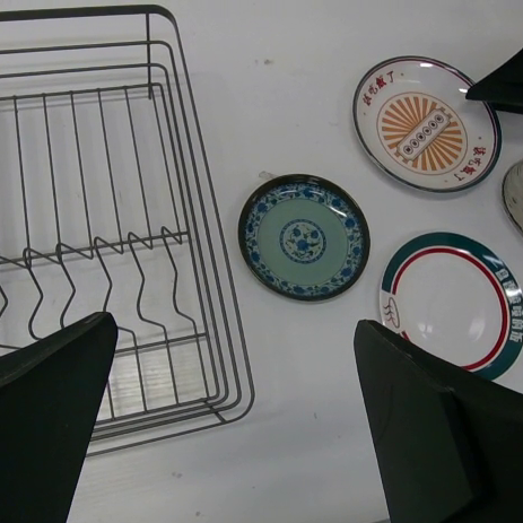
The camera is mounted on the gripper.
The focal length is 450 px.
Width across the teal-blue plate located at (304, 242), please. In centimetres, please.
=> 14.9 centimetres
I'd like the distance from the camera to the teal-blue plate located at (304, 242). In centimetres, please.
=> 50.8 centimetres
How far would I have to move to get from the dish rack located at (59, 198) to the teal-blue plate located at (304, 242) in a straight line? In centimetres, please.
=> 27.6 centimetres
